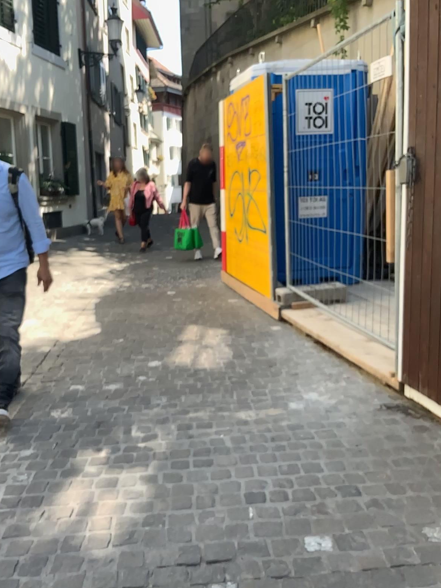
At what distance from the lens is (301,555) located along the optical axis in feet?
6.85

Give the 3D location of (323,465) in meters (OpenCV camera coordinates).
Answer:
(0.46, 0.77, 2.71)

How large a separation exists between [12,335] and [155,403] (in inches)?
35.8

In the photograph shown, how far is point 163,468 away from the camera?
2751 mm

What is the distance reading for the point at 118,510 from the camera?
7.94ft

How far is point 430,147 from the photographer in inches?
113

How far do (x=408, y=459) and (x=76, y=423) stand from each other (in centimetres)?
173

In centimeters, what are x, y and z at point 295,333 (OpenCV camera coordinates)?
(61, 32, 495)

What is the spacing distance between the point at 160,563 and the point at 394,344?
2.40m

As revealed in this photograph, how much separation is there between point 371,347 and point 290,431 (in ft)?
4.31

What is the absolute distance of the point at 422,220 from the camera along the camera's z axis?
2955 millimetres

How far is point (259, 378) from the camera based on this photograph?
3918 millimetres

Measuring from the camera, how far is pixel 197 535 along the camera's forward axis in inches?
87.6

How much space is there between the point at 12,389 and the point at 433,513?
7.65 ft

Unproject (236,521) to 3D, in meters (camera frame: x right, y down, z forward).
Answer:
(0.06, 0.87, 2.30)

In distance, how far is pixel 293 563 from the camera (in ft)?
6.71

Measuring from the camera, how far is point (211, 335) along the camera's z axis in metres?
4.97
